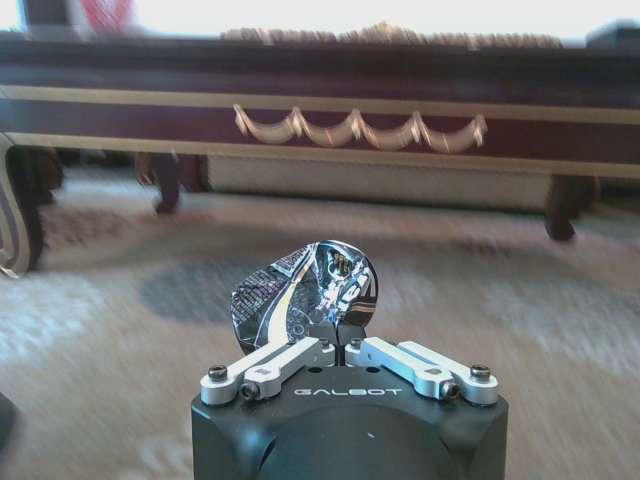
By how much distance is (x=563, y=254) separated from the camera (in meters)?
1.259

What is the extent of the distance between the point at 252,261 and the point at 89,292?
39.8cm

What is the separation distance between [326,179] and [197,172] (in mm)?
644

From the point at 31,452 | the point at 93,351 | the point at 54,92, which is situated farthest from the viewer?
the point at 54,92

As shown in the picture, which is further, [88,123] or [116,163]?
[116,163]

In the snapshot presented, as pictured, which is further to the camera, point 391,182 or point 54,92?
point 391,182

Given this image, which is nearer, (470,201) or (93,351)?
(93,351)

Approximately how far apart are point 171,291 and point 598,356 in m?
0.833

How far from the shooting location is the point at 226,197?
1.957 metres

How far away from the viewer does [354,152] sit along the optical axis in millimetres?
738

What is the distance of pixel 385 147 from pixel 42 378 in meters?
0.661

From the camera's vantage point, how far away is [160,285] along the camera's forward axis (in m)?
0.889

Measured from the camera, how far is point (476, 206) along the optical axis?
185.1cm

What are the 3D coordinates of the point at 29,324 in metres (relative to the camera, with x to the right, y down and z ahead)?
(-0.512, 0.147, 0.696)

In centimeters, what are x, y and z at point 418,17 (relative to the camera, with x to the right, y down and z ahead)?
(65.8, -144.0, 248.3)

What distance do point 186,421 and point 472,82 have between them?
68.5 centimetres

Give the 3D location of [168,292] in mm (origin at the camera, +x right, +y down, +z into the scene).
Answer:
(-321, 109, 854)

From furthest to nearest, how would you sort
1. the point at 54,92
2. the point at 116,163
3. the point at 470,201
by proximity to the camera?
the point at 116,163 > the point at 470,201 > the point at 54,92

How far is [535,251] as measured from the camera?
1283 millimetres

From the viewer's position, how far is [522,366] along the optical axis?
25.01 inches

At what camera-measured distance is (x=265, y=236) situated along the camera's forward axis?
1.318 m

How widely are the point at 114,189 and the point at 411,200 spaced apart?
1.513 metres

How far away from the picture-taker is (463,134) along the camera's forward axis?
0.702 metres
